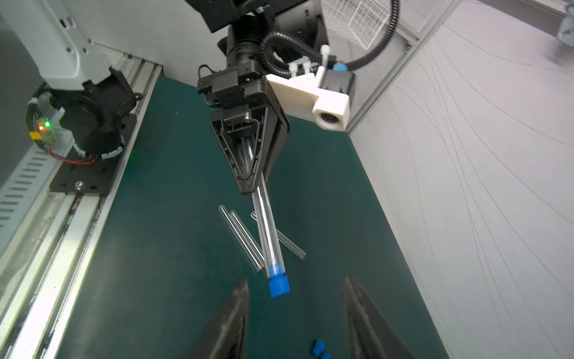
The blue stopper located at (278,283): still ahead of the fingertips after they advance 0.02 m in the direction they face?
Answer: yes
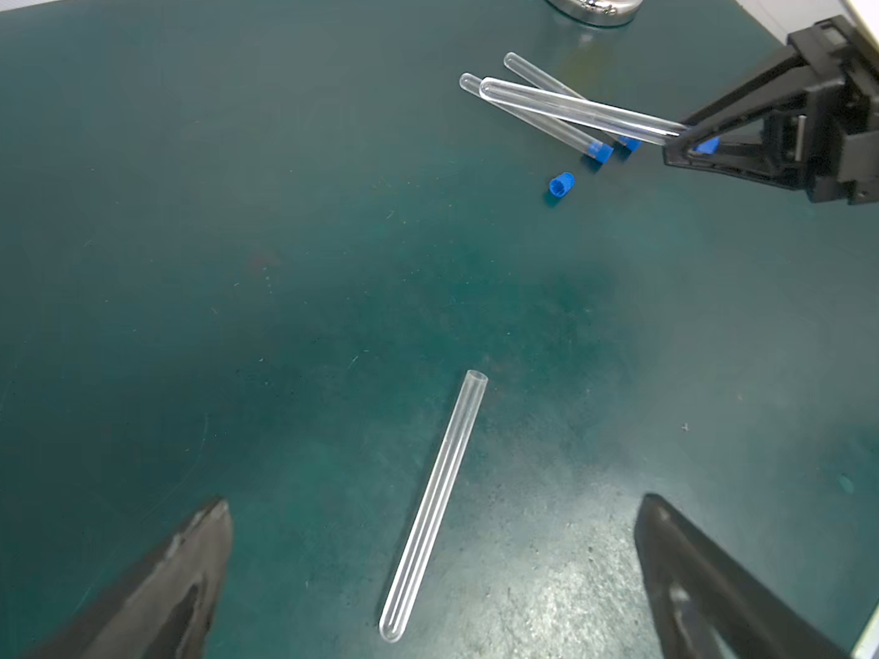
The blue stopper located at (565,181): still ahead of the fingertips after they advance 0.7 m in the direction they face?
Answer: no
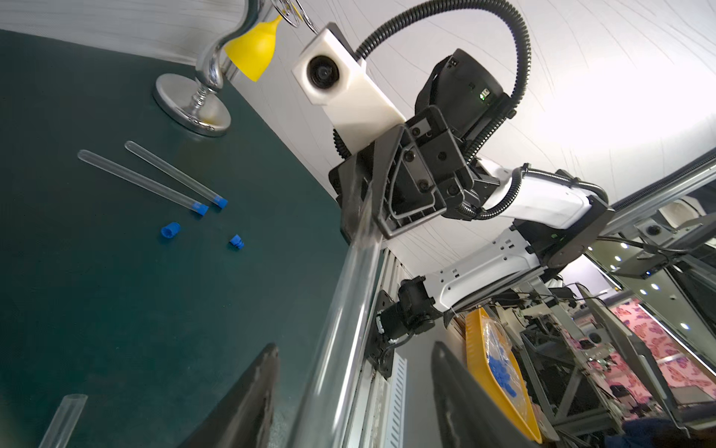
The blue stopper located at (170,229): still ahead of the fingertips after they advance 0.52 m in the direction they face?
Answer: no
